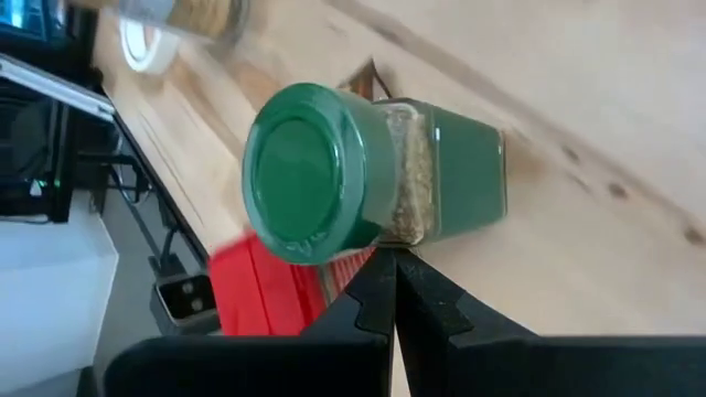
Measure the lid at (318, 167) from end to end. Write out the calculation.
Real size: about 4.4 cm
Opposite edges: (318, 86), (318, 264)
Size in the image = 264 - 86 = 178 px
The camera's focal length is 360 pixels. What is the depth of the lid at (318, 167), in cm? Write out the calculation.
Depth = focal length * real size / size in the image = 360 * 4.4 / 178 = 8.9 cm
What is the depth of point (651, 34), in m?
0.128
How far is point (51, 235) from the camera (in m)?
2.209
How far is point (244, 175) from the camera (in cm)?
10.5
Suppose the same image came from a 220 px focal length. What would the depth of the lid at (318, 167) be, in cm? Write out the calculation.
Depth = focal length * real size / size in the image = 220 * 4.4 / 178 = 5.4 cm
